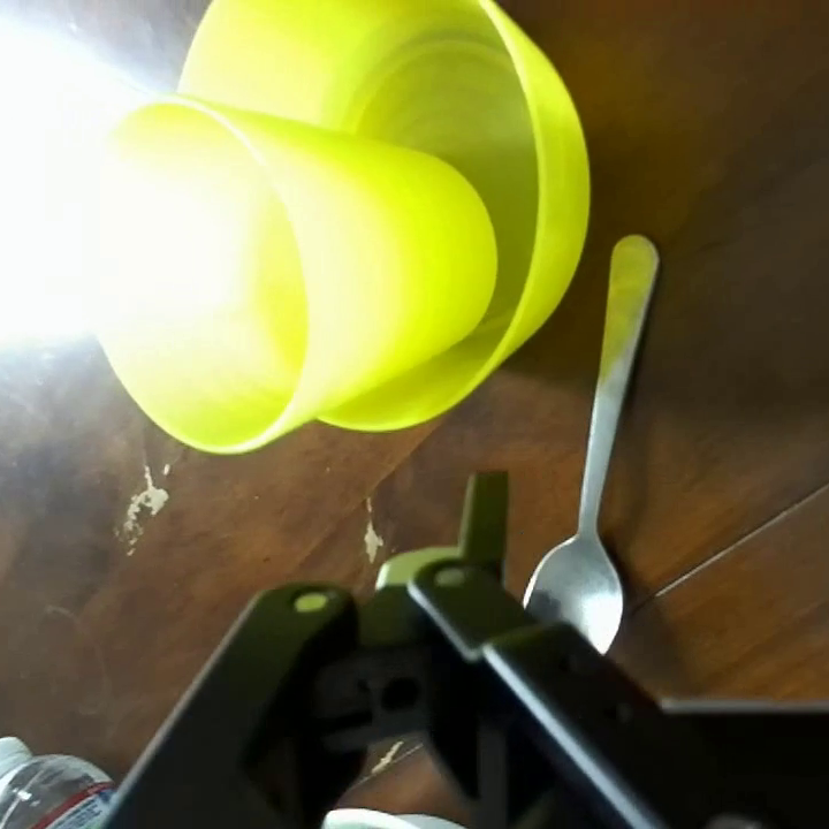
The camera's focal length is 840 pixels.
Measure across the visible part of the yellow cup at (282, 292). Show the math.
Actual span ≈ 9.2 cm
Edge pixels: (105, 254), (470, 333)
Span in pixels = √((470 - 105)² + (333 - 254)²) = 373 px
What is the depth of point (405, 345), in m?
0.20
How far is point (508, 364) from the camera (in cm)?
25.3
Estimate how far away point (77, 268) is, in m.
0.35
